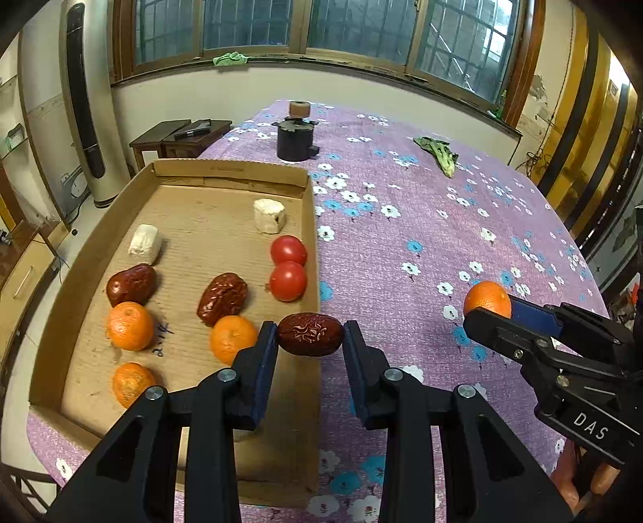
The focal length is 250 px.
Between the surface at x=343, y=102 and the surface at x=481, y=139, how far is it? Answer in a sentence. Answer: Measured in 3D, the distance from the surface at x=481, y=139 to the surface at x=343, y=102 is 83.9 centimeters.
Between the surface at x=117, y=164 and the surface at x=308, y=375, how far is it? Answer in a sentence. Answer: Measured in 3D, the distance from the surface at x=308, y=375 to the surface at x=117, y=164 is 195.0 centimeters.
Between the surface at x=199, y=192 and the surface at x=463, y=275, how far is it? Answer in a sentence. Answer: Measured in 3D, the distance from the surface at x=463, y=275 to the surface at x=199, y=192 is 32.7 centimeters.
Which object has the greater depth, the surface at x=343, y=102 or the surface at x=121, y=331? Answer in a sentence. Answer: In terms of distance to the camera, between the surface at x=343, y=102 and the surface at x=121, y=331 the larger belongs to the surface at x=343, y=102.
Find the distance between the surface at x=481, y=139 and the camera. Answer in a sentence. Answer: The z-distance from the camera to the surface at x=481, y=139 is 105.2 centimeters.
Which is nearest the camera out of the surface at x=199, y=192 and the surface at x=117, y=164? Answer in a sentence. Answer: Of the surface at x=199, y=192 and the surface at x=117, y=164, the lower depth value goes to the surface at x=199, y=192.
please estimate depth for the surface at x=463, y=275
Tell me briefly. Answer: The surface at x=463, y=275 sits 24.7 centimeters from the camera.
Range to the surface at x=308, y=375? Tell me briefly. Answer: The surface at x=308, y=375 is at a depth of 14.5 centimeters.
